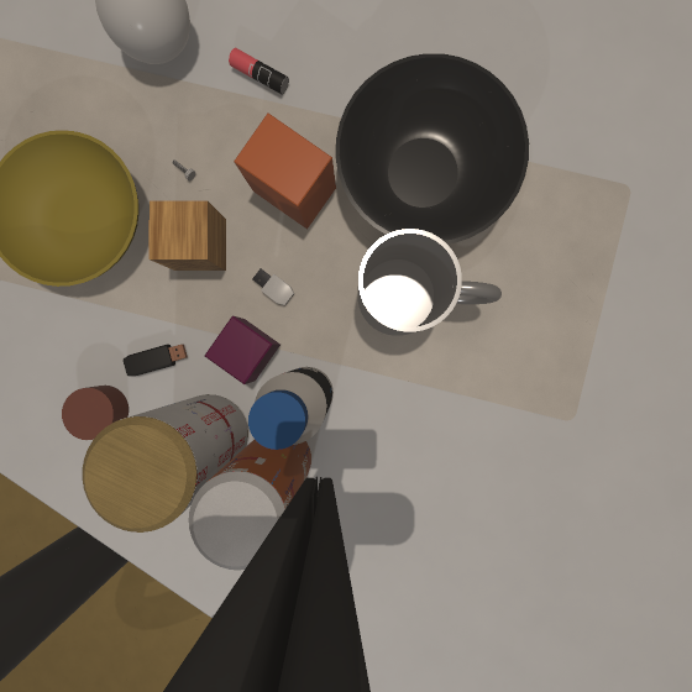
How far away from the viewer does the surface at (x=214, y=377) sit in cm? about 35.5 centimeters
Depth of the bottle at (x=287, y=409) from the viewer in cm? about 21.7 centimeters
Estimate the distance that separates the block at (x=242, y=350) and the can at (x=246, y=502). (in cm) about 12.8 centimeters
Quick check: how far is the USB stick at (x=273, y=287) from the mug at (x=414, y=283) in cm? about 11.8 centimeters
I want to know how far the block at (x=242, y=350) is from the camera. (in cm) about 31.6 centimeters
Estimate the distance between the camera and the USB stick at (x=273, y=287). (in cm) about 34.7 centimeters
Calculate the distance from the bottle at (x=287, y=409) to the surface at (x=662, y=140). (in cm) about 38.2 centimeters
